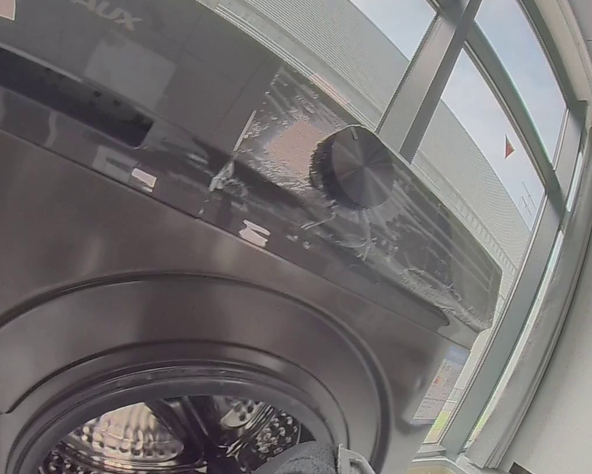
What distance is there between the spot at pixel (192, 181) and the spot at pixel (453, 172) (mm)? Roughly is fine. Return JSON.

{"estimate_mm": 1307}

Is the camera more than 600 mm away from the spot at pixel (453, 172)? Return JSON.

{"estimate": true}

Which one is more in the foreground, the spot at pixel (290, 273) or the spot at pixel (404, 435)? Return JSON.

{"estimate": "spot at pixel (290, 273)"}

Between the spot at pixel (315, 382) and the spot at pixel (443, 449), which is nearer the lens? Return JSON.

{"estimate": "spot at pixel (315, 382)"}

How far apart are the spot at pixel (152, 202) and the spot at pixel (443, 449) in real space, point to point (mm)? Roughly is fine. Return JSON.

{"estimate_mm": 2199}

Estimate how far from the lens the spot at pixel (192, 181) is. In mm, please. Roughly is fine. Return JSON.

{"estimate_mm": 173}

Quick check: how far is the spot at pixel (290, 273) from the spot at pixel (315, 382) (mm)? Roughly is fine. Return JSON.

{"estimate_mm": 109}

